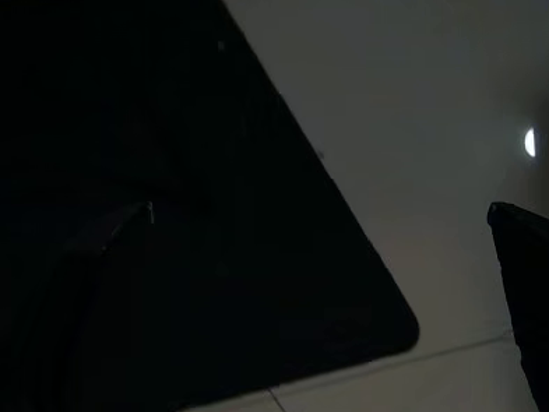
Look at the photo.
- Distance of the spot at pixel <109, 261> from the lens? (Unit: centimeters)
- about 8.5 centimetres
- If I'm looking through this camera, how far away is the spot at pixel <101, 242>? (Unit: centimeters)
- about 8.6 centimetres
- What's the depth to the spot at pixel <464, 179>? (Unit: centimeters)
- about 62.9 centimetres
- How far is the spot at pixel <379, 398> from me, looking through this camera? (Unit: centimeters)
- about 84.1 centimetres
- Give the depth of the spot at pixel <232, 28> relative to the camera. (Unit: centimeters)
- about 61.3 centimetres
